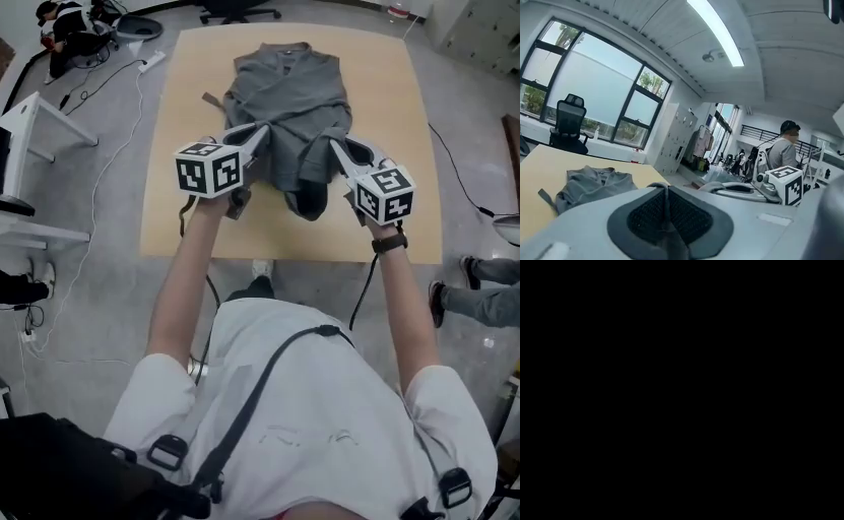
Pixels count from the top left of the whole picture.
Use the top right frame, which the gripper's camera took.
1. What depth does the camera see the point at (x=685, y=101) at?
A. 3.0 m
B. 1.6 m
A
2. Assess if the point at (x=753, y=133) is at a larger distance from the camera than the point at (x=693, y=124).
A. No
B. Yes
B
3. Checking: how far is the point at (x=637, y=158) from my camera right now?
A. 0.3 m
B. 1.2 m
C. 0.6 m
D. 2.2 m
D
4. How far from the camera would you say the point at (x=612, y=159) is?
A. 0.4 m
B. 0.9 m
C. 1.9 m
C
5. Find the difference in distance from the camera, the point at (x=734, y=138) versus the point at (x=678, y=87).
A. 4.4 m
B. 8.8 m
A
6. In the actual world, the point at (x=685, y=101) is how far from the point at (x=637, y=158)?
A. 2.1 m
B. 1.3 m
A
